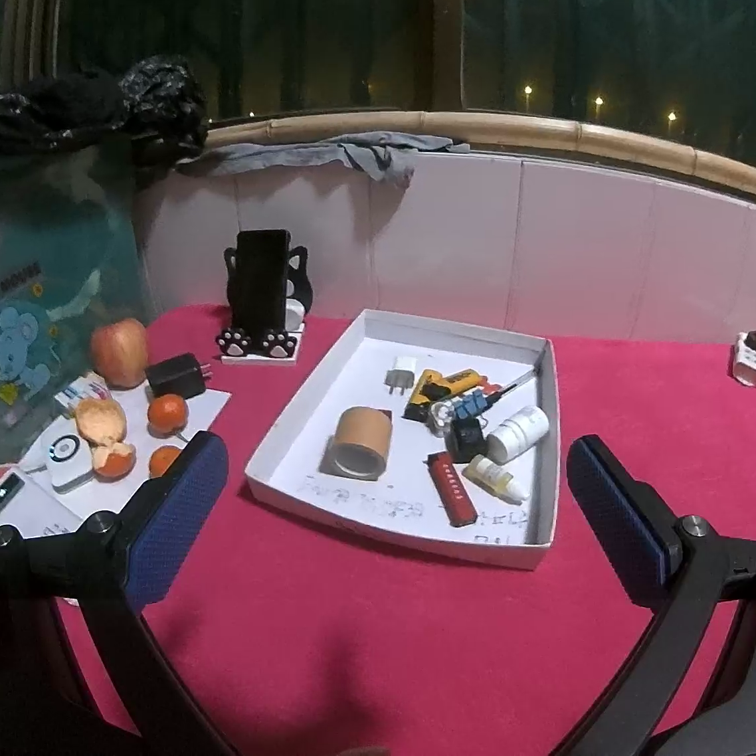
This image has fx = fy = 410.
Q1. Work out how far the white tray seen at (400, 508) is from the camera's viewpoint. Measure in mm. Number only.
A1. 332

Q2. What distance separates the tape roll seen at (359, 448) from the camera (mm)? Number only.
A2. 337

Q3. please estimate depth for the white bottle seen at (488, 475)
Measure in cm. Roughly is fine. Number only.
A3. 34

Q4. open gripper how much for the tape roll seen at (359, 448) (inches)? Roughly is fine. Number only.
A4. 2

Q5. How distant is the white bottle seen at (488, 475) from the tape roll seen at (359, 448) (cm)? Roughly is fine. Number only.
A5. 12

